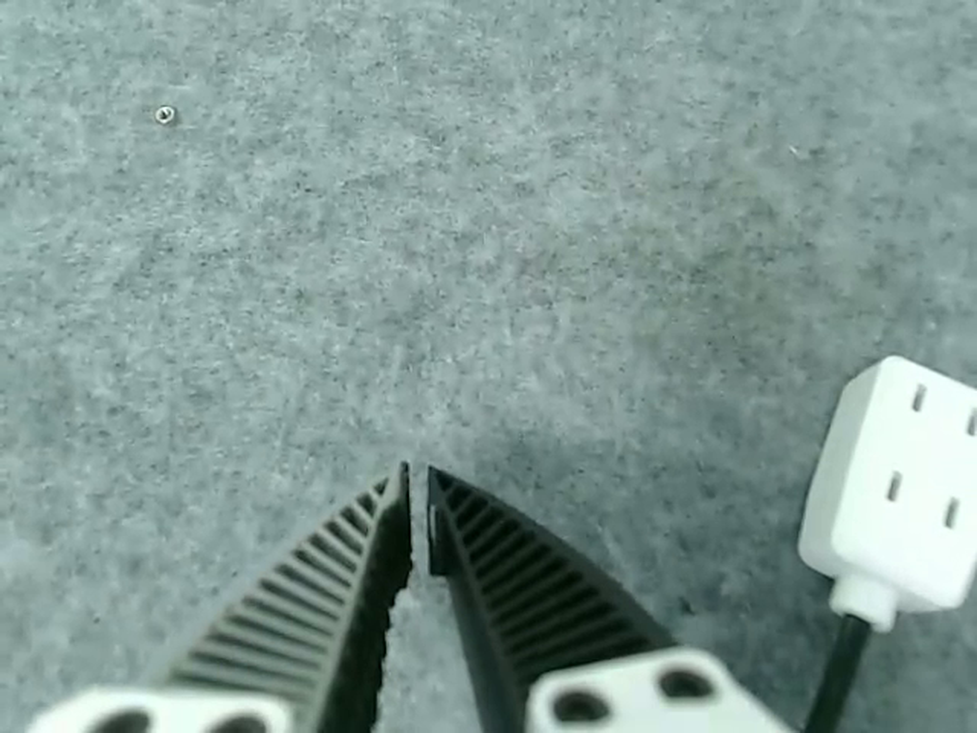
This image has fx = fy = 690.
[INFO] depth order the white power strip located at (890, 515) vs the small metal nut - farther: The small metal nut.
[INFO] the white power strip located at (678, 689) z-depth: 7.5 centimeters.
